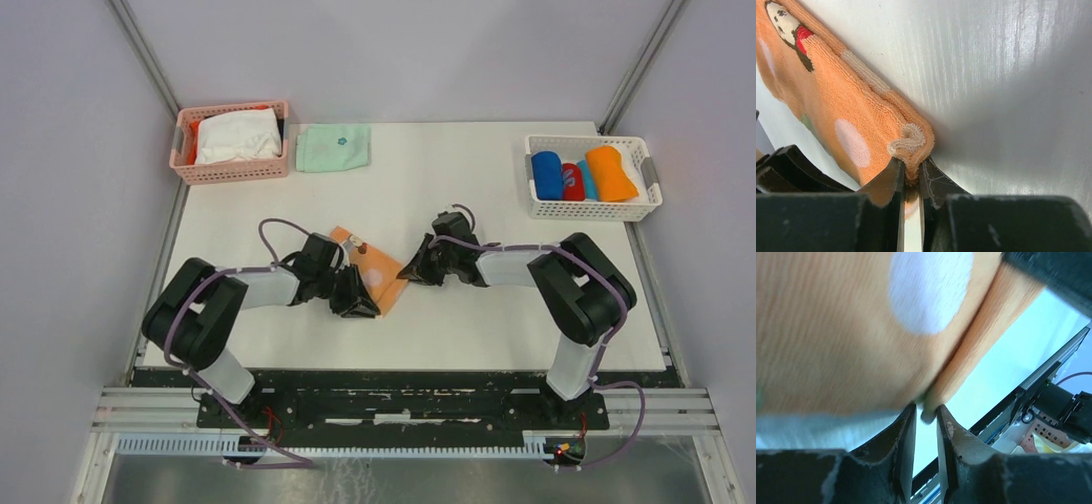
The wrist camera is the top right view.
From the camera's point of view, which is nearer: the spot at pixel (1021, 158) or the towel seen at (851, 112)?
Answer: The spot at pixel (1021, 158).
Estimate how far the towel seen at (851, 112) lies from the spot at pixel (1000, 134) in the physical scene.
Answer: Roughly 10.7 cm.
depth check: the spot at pixel (1000, 134) vs the spot at pixel (1087, 136), which is farther
Answer: The spot at pixel (1000, 134).
